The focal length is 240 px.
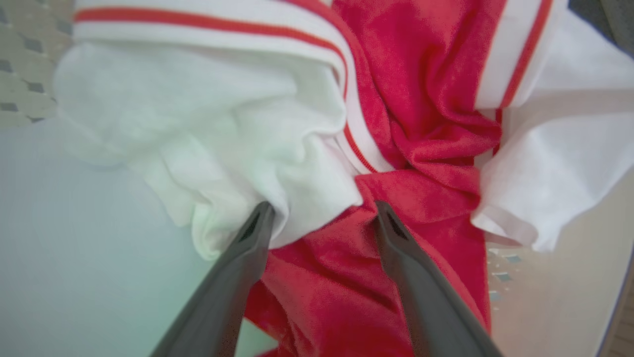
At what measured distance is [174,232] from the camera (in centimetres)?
11.3

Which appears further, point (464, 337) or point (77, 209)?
point (77, 209)

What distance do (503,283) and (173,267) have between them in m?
0.158

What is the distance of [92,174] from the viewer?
10.6cm

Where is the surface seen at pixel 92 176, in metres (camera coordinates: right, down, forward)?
(-0.104, -0.006, 0.107)

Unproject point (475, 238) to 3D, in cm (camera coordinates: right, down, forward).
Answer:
(7.8, 2.4, 11.7)

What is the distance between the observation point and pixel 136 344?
0.101 meters

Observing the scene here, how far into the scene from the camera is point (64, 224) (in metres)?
0.100

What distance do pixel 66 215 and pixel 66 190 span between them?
12 mm

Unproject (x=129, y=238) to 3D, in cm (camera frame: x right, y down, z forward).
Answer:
(-8.7, 2.2, 10.8)

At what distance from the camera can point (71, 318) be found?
9.5cm

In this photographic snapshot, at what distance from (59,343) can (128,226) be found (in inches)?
2.08

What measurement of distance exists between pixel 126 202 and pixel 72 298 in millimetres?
45

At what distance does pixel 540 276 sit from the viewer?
11.0 cm

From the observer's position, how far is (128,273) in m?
0.106

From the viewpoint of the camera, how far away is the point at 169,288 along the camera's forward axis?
10.9cm

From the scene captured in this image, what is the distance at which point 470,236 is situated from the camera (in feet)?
0.384

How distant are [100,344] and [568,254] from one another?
219 millimetres

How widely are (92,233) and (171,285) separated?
42 millimetres
